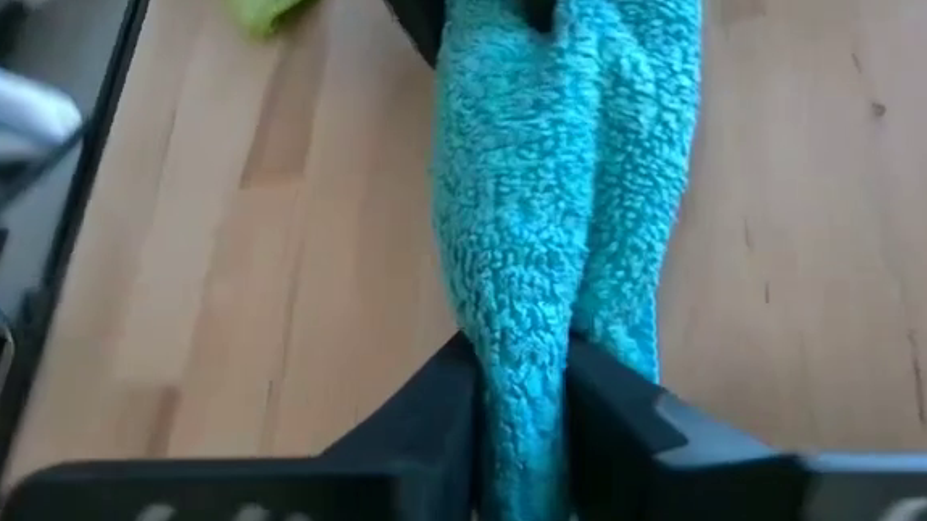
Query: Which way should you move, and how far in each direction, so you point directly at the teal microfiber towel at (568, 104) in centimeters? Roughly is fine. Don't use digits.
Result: right by one centimetre; up by five centimetres
